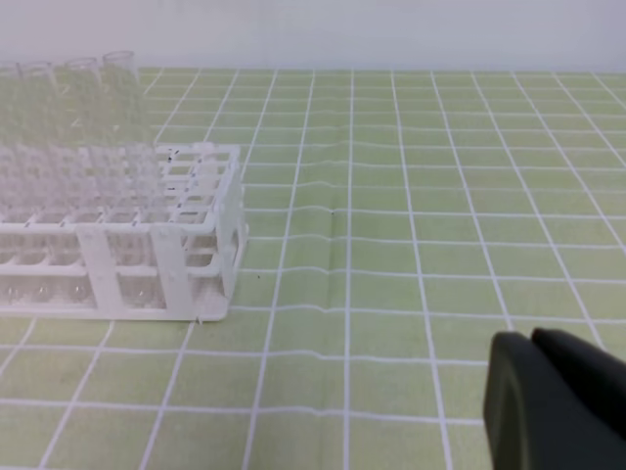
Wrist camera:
Q1. Which is nearer to us in this shot, the spot at pixel (519, 205) or the spot at pixel (446, 400)?
A1. spot at pixel (446, 400)

Q2. Please compare the spot at pixel (402, 137) and the spot at pixel (67, 449) and say which is nearer to the camera.
A2. spot at pixel (67, 449)

Q3. Quick one: the spot at pixel (312, 164) or the spot at pixel (246, 269), which is farther out from the camera?
A3. spot at pixel (312, 164)

Q4. At what distance from the camera does the spot at pixel (379, 316) appear? Report lengths in cm.
A4. 36.2

Q5. Say how far the spot at pixel (519, 205) is from the spot at pixel (446, 400). Report lengths in cm.
A5. 22.4

